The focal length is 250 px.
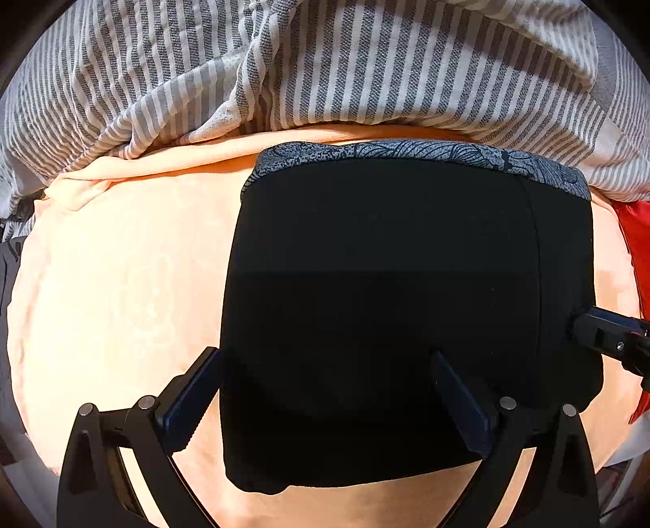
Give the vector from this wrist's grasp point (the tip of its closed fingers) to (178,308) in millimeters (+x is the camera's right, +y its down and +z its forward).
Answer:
(-116, -9, 41)

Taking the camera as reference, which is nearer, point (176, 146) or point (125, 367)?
point (125, 367)

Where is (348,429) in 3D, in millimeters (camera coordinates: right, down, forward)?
(10, 67, 95)

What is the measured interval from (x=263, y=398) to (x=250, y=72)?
202mm

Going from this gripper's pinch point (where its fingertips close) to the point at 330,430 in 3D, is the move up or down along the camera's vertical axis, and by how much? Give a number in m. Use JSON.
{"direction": "down", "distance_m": 0.033}

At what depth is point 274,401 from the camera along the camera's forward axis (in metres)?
0.101

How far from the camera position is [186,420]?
68 millimetres

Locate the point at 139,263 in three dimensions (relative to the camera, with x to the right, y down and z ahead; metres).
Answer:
(-0.162, -0.011, 0.174)

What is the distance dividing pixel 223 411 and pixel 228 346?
3.4cm

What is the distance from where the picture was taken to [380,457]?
0.300ft

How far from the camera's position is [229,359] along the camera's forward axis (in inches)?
4.25

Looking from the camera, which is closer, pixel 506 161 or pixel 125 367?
pixel 506 161

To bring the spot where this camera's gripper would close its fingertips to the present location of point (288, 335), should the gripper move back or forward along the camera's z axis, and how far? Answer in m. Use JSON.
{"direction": "back", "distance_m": 0.024}

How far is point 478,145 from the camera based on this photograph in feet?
0.372

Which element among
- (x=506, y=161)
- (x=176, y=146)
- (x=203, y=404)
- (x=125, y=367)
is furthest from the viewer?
(x=176, y=146)

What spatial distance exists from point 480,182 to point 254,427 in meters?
0.167

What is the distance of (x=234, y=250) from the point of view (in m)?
0.126

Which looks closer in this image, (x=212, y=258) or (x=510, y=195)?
(x=510, y=195)

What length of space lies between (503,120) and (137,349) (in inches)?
14.15

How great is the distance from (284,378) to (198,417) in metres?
0.042

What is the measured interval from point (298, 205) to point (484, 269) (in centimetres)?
9.4

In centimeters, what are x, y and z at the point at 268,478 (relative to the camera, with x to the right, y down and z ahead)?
(-2.9, 9.9, 9.2)

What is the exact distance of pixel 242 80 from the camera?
133 millimetres

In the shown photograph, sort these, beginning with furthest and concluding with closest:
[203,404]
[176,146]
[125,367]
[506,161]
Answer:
[176,146] → [125,367] → [506,161] → [203,404]

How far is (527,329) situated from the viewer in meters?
0.093

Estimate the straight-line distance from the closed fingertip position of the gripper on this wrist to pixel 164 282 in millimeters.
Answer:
142

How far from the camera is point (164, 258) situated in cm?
18.0
